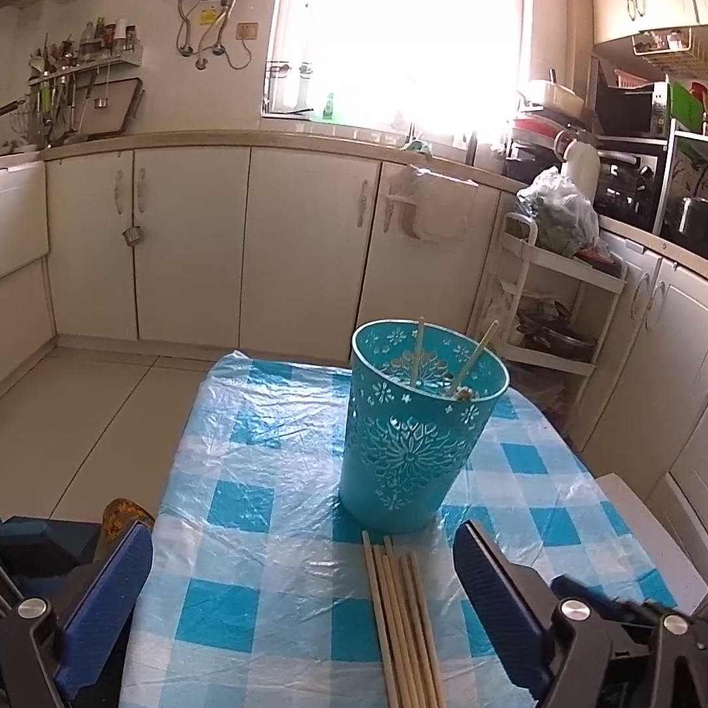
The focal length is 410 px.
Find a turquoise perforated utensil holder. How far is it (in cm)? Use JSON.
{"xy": [419, 427], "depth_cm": 27.4}
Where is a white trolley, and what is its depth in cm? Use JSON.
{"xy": [548, 302], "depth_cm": 104.7}
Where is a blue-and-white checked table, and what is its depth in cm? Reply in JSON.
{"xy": [251, 579], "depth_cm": 30.0}
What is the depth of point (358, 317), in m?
1.249
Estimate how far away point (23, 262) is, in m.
1.022
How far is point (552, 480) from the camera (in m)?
0.428
